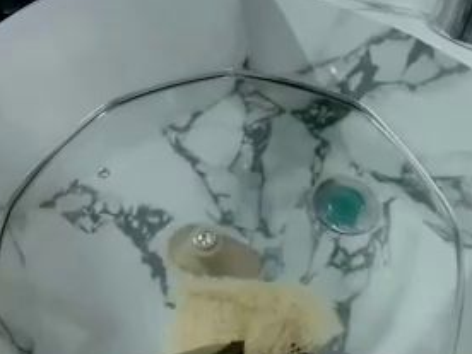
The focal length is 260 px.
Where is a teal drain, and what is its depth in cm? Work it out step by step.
Pixel: (344, 202)
Endpoints: (313, 206), (377, 206)
Apparent span = 377 - 313 = 64 px
Actual span ~ 5.7 cm
Depth = focal length * actual span / apparent span = 260 * 5.7 / 64 = 23.2 cm
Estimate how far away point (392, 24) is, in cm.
13.0
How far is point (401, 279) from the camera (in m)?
0.18
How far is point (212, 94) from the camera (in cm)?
28.7
